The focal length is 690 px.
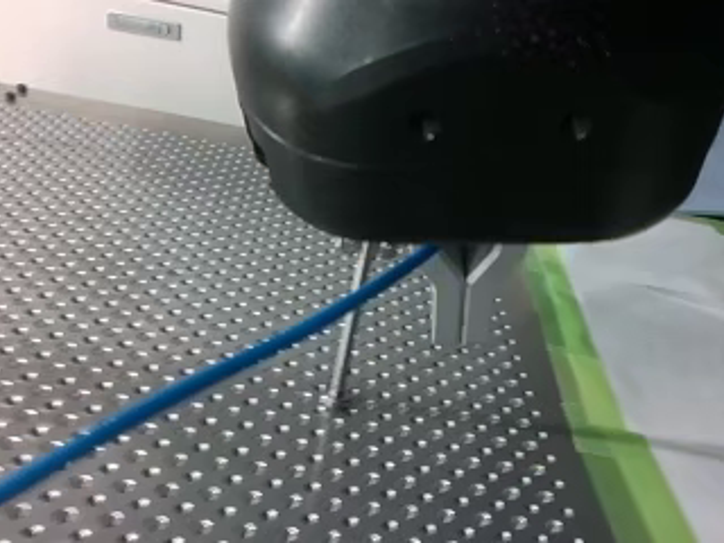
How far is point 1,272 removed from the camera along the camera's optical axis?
1.551ft

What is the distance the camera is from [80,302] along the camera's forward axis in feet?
1.508

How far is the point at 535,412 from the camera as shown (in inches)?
17.38

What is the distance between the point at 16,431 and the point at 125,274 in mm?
163

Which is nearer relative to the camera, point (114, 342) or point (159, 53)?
point (114, 342)

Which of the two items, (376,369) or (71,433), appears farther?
(376,369)

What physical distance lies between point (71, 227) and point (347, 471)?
30.6 centimetres

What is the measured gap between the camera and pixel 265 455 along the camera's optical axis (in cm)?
36.9

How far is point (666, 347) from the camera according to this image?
1.827 ft

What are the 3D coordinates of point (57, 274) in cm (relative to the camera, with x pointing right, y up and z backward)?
(-20.5, -0.3, -48.2)

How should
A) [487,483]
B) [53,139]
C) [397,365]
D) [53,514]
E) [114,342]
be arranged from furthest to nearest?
1. [53,139]
2. [397,365]
3. [114,342]
4. [487,483]
5. [53,514]

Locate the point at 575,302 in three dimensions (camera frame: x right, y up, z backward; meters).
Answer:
(0.185, -0.026, -0.582)

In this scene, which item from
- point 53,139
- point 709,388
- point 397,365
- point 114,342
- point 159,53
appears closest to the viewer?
point 114,342

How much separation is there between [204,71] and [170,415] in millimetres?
932

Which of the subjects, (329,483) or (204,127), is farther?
(204,127)

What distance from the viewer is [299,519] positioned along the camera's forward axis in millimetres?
336

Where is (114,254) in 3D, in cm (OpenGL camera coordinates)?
(-18.0, 1.2, -51.7)

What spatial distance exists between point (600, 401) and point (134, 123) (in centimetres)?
55.1

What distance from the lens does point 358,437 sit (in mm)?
393

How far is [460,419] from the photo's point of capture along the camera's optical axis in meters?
0.420

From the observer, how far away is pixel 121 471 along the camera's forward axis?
34.5cm

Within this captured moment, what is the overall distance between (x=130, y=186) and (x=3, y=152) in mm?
116

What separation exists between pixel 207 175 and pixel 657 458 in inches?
18.27
